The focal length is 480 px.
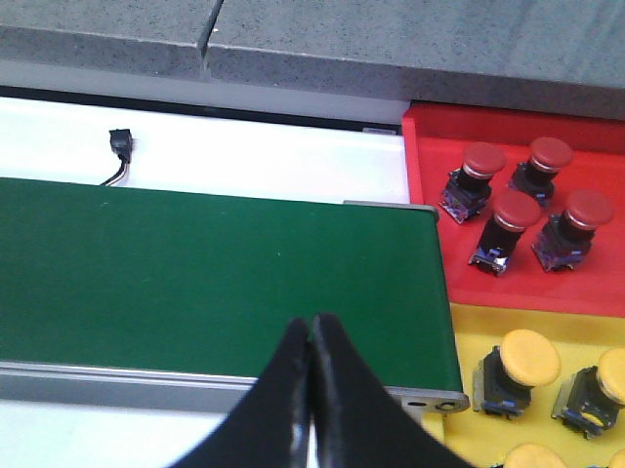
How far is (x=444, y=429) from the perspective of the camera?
0.350 metres

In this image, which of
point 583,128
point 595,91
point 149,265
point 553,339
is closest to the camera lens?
point 149,265

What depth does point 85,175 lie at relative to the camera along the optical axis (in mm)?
489

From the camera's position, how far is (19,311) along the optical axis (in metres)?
0.318

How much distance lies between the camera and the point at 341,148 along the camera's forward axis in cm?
53.8

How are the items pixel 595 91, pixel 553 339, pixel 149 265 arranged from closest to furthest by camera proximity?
1. pixel 149 265
2. pixel 553 339
3. pixel 595 91

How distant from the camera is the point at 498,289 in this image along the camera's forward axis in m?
0.428

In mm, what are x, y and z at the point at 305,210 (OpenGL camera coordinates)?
(-3, 10, -388)

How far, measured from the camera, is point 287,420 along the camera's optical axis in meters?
0.071

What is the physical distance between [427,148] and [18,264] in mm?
408

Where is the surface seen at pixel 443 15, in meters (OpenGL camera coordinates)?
(0.151, 0.234, -0.545)

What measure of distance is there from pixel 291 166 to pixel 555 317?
0.286 m

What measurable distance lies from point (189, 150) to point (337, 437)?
0.485 m

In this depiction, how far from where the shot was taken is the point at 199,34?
489mm

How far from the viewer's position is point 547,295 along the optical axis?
0.426m

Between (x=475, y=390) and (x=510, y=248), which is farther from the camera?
(x=510, y=248)

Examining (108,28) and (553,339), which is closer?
(553,339)

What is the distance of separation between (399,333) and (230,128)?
1.065 ft

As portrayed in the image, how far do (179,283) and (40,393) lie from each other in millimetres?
118

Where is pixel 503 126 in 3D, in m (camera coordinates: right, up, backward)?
(0.214, 0.106, -0.532)

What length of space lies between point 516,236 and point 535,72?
0.189 meters

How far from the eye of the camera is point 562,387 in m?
0.369

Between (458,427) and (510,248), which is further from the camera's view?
(510,248)
